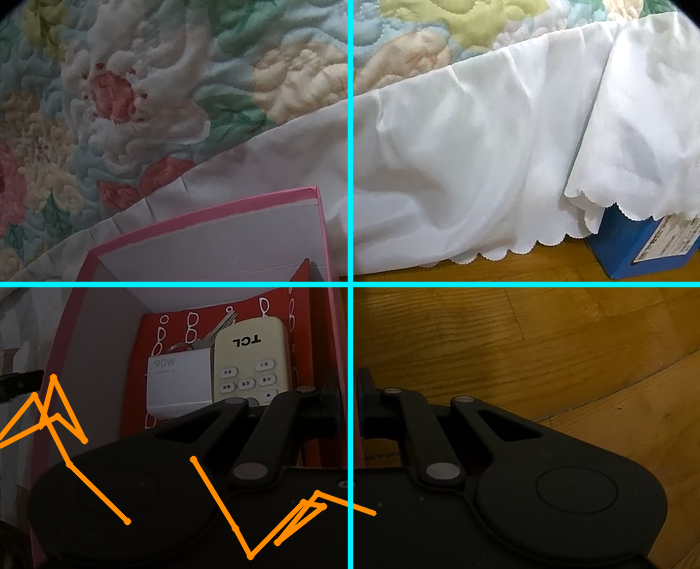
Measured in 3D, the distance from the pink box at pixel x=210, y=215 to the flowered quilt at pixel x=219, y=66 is 10.8 centimeters.
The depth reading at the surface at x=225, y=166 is 22.7 centimeters.
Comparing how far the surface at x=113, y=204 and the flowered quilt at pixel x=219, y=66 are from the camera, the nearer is the flowered quilt at pixel x=219, y=66.
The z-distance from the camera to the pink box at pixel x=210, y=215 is 21.7 centimeters.
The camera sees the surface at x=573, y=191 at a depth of 23.9 centimeters.
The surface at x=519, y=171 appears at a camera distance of 21.1 centimeters.
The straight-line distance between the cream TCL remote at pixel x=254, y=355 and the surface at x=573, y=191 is 31.3 centimeters.
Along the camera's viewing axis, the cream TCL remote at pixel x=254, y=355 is 22.0 centimeters out.
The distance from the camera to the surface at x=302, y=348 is 22.8 centimeters.
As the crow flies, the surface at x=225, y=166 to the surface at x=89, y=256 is 14.4 centimeters.
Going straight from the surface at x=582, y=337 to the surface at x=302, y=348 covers 25.2 centimeters.
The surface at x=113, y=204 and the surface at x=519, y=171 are 35.1 centimeters apart.
